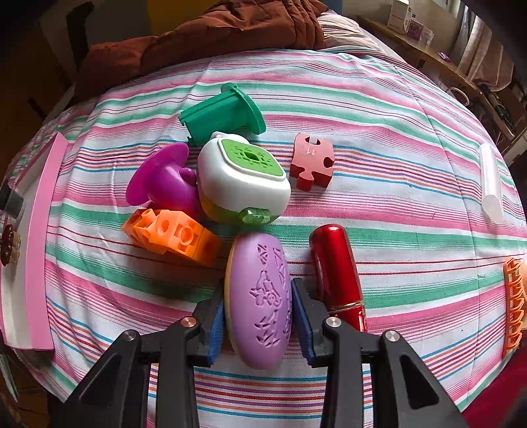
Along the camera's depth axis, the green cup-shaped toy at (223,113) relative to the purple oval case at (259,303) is farther.
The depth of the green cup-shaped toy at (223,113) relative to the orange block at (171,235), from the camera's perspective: farther.
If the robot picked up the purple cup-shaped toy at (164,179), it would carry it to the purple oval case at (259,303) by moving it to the right in the frame.
